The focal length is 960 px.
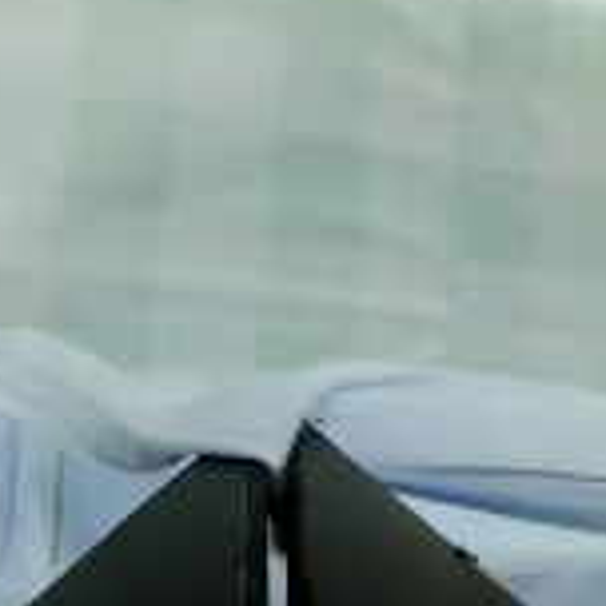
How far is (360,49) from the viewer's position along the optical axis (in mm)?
375

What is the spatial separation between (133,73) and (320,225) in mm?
89

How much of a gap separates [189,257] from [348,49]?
10.4 centimetres

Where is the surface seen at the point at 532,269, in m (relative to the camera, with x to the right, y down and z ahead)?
(0.093, -0.014, 0.392)

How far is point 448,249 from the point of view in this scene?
14.97 inches

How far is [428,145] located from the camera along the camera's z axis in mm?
382

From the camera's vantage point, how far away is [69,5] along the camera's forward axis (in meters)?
0.343

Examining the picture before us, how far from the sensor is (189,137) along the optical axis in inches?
13.89

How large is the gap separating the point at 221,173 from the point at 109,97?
0.049 meters

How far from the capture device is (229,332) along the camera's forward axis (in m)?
0.355

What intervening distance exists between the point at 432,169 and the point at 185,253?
0.106 m

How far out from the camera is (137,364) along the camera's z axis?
0.343m

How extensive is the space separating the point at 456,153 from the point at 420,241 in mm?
40

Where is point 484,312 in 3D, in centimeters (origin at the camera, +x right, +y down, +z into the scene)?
(7.2, 0.4, 38.4)

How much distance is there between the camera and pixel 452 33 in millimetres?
387

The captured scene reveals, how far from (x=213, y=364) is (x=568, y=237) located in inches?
6.24

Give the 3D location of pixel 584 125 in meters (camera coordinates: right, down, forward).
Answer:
(0.118, -0.075, 0.405)

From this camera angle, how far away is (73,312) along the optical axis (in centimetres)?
33.8
